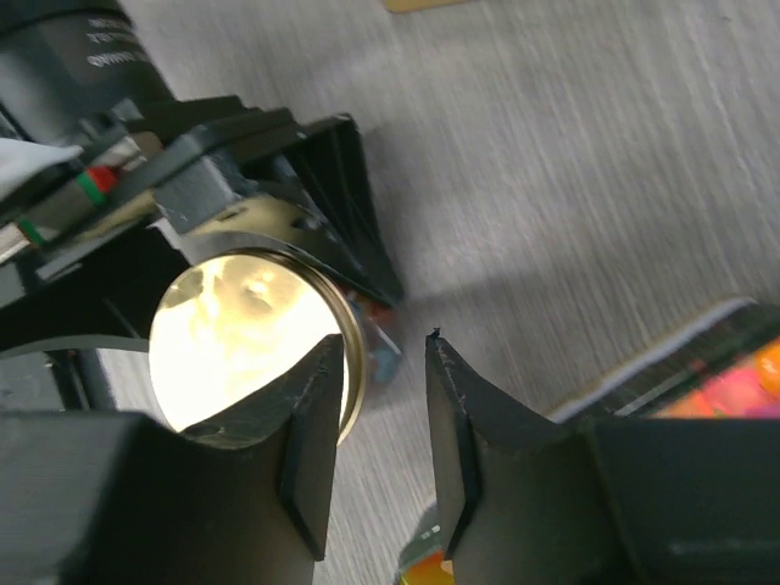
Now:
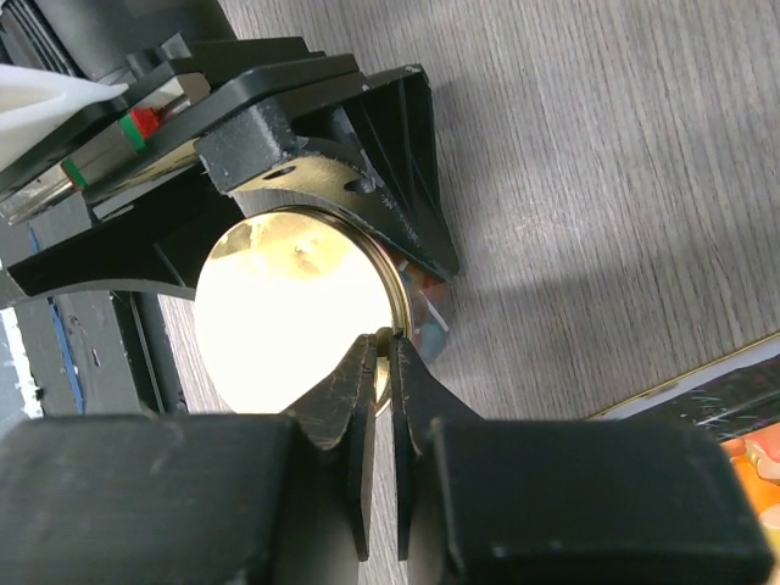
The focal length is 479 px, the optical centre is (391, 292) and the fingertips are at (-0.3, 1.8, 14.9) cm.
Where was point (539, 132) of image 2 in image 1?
[458, 172]
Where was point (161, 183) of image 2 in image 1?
[109, 240]
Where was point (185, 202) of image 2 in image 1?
[133, 257]
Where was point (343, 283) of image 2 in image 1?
[294, 319]
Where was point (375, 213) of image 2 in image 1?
[322, 248]
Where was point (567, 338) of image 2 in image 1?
[503, 353]
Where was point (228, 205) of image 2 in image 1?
[174, 257]
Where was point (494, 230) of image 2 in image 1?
[427, 263]
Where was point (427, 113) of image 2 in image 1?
[359, 156]
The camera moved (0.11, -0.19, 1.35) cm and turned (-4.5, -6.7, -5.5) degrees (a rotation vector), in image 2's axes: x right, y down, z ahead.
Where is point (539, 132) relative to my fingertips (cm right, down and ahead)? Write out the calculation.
Match in image 1: (458, 172)
Lens distortion: small
Corrected for the turn = (458, 172) rotated by (4.5, 6.7, 5.5) degrees = (532, 138)
Disparity in x = 532 - 539 = -7 px, too small to triangulate
Depth by eye ≈ 18.3 cm
Right of the camera = (x - centre x) * depth / focal length = (539 - 391) * 18.3 / 479 = 5.7 cm
Down from the camera = (y - centre y) * depth / focal length = (132 - 292) * 18.3 / 479 = -6.1 cm
From the fingertips = (right, down, depth) - fingertips = (5.7, -6.1, 18.3) - (-0.3, 1.8, 14.9) = (6.0, -7.9, 3.4) cm
Between the fingers? no
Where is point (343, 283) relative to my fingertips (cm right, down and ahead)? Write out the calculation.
Match in image 1: (294, 319)
Lens distortion: small
Corrected for the turn = (294, 319) rotated by (4.5, 6.7, 5.5) degrees = (351, 275)
Disparity in x = 351 - 343 = 8 px, too small to triangulate
Depth by eye ≈ 15.4 cm
Right of the camera = (x - centre x) * depth / focal length = (343 - 391) * 15.4 / 479 = -1.5 cm
Down from the camera = (y - centre y) * depth / focal length = (283 - 292) * 15.4 / 479 = -0.3 cm
From the fingertips = (right, down, depth) - fingertips = (-1.5, -0.3, 15.4) - (-0.3, 1.8, 14.9) = (-1.2, -2.1, 0.5) cm
Between the fingers? no
